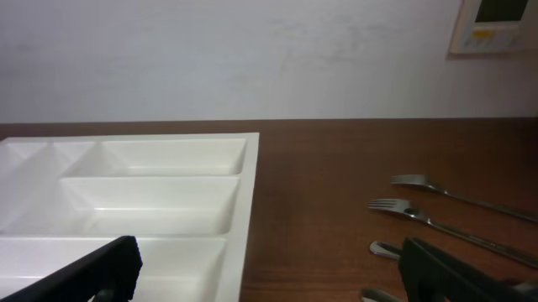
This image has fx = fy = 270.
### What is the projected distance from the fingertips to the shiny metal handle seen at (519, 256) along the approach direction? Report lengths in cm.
roughly 14.3 centimeters

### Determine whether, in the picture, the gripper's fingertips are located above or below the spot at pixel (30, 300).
above

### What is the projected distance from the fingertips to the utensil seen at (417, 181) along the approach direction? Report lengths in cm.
roughly 26.4 centimeters

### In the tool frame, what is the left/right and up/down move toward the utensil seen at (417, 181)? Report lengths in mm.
right 214 millimeters, down 131 millimeters

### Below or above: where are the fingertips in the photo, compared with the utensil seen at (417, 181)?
below

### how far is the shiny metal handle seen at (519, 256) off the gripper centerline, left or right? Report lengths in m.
right 0.266 meters

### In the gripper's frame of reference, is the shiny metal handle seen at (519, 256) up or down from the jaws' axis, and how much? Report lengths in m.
down 0.150 meters

